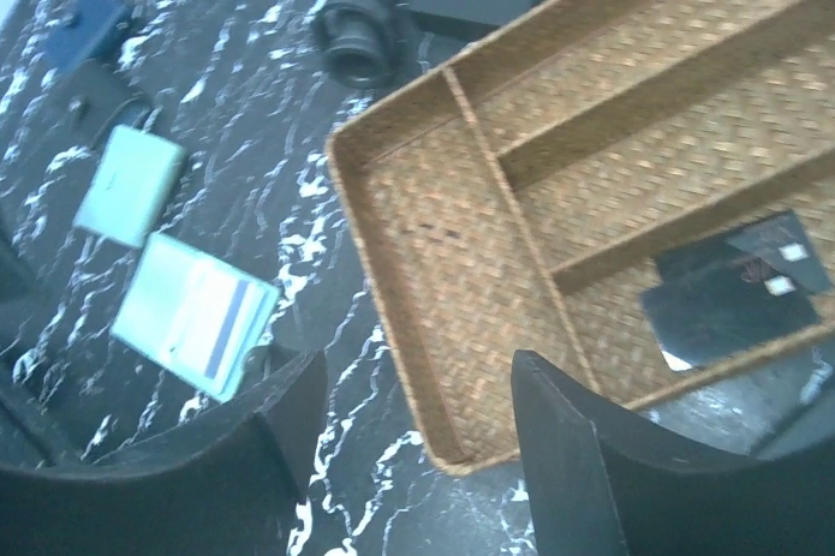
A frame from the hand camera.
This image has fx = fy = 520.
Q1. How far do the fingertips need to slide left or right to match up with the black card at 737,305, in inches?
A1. 7.5 in to the right

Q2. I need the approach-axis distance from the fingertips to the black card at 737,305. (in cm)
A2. around 11.1 cm

